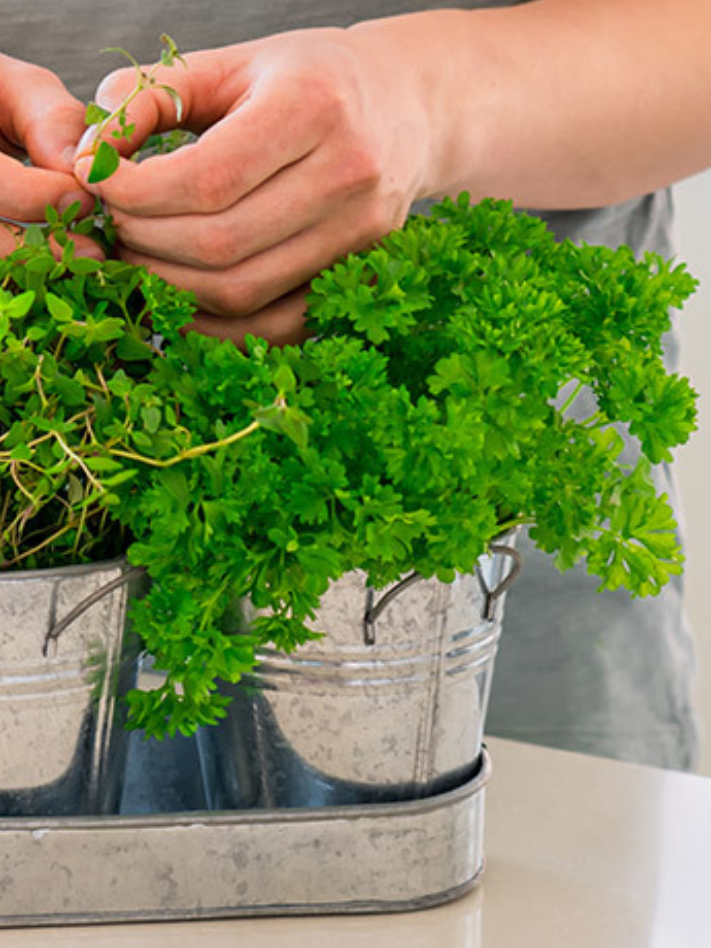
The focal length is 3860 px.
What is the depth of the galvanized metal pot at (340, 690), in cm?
143.0
